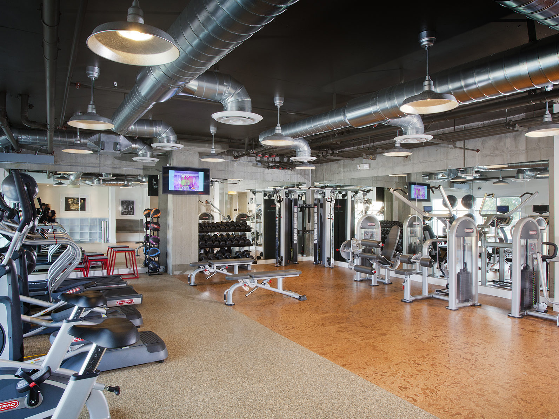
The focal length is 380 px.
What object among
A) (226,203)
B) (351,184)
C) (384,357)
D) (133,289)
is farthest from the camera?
(226,203)

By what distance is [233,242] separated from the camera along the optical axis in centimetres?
1026

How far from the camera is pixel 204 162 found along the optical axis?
1048cm

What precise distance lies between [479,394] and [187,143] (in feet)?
27.7

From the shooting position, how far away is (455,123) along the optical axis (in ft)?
24.8

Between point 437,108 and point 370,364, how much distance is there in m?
2.80

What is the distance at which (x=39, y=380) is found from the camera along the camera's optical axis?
246cm

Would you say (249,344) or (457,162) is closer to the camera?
(249,344)

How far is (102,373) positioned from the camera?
3.62 m

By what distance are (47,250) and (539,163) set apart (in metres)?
11.6

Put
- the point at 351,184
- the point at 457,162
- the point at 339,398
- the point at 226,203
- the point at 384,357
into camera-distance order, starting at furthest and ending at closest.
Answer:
the point at 226,203, the point at 351,184, the point at 457,162, the point at 384,357, the point at 339,398

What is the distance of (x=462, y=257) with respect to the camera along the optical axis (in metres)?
6.45

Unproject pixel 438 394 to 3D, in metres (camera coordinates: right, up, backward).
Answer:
(1.37, -1.60, -3.27)

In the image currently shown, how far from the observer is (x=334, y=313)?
19.5 feet

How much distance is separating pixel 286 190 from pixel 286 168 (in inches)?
26.2

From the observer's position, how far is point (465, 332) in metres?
5.00

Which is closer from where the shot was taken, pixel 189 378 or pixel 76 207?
pixel 189 378

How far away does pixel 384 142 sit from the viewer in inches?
351

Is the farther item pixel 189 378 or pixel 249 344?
pixel 249 344

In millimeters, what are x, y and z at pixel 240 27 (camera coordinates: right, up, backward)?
(-277, 1308, -2736)

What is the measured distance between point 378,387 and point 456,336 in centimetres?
202

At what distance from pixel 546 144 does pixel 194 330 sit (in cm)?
673

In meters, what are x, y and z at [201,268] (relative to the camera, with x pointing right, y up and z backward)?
(-1.76, -1.33, -8.67)
